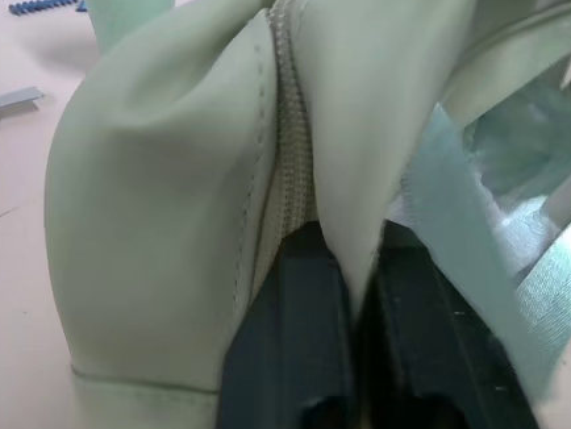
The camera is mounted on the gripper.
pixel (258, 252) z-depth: 4.0 inches
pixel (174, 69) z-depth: 4.0 inches
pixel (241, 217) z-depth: 3.9 inches
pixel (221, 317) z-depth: 4.2 inches
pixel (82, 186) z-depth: 4.1 inches
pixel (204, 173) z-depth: 3.8 inches
